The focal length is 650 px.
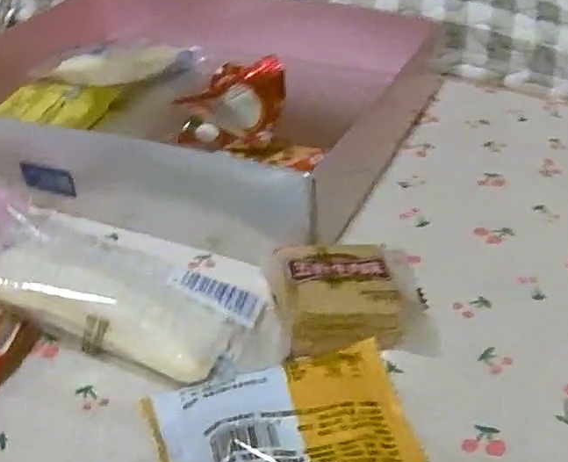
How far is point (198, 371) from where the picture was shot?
0.202 m

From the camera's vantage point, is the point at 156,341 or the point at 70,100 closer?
the point at 156,341

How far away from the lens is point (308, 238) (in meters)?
0.238

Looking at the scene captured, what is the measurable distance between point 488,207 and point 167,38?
0.868ft

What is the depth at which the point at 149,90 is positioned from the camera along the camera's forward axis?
38.9 cm

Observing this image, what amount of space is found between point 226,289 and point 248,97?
8.5 centimetres

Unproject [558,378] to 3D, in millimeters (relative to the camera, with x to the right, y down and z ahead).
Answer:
(97, 48, 211)

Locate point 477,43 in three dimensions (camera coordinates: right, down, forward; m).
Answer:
(0.125, -0.126, 0.405)

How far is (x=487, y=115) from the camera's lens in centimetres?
36.9

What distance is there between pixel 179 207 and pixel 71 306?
67mm

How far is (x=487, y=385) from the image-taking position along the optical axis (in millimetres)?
208

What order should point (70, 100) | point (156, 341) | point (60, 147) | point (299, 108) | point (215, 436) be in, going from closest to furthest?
point (215, 436), point (156, 341), point (60, 147), point (70, 100), point (299, 108)

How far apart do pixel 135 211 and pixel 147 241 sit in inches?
0.54

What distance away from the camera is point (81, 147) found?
0.259 meters

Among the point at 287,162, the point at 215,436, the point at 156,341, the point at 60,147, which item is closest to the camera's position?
the point at 215,436

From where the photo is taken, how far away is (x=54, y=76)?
34.3 centimetres

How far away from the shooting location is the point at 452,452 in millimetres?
186

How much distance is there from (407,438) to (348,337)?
45 mm

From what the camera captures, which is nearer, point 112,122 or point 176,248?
point 176,248

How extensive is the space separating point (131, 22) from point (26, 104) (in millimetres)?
152

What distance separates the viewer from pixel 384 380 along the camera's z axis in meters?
0.192

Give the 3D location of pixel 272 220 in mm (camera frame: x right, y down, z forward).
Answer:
(-4, -4, 239)

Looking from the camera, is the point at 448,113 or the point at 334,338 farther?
the point at 448,113
